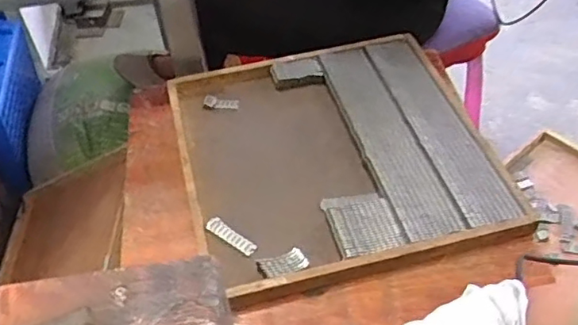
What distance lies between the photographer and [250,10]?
104.9 centimetres

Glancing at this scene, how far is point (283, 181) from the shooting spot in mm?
807

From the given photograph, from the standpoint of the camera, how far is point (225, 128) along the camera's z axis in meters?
0.871

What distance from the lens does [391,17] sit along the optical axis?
3.555 ft

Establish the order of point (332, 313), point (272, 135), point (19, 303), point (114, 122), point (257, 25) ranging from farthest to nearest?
point (114, 122) → point (257, 25) → point (272, 135) → point (332, 313) → point (19, 303)

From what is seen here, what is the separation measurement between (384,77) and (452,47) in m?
0.307

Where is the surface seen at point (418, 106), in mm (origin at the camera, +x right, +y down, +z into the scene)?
(193, -83, 876)

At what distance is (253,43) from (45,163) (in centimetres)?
50.8

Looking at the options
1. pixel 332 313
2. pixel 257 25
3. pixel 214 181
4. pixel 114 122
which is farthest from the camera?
pixel 114 122

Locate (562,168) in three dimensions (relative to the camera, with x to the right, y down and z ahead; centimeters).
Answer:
(55.8, 1.2, 119.9)

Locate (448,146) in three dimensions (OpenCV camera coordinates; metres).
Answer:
(0.217, -0.022, 0.802)

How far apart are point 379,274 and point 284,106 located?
13.01 inches

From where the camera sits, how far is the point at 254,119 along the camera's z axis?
88.9 cm

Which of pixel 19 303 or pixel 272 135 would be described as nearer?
pixel 19 303

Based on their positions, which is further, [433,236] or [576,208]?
[576,208]

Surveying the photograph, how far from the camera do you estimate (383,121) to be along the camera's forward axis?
839mm

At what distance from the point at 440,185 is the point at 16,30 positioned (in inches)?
42.34

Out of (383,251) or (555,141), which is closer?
(383,251)

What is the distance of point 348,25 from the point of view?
1.094 m

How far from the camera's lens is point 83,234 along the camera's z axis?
1.003 metres

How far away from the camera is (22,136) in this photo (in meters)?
1.229

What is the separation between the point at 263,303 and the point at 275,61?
0.424 meters

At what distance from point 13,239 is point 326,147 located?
64.2cm
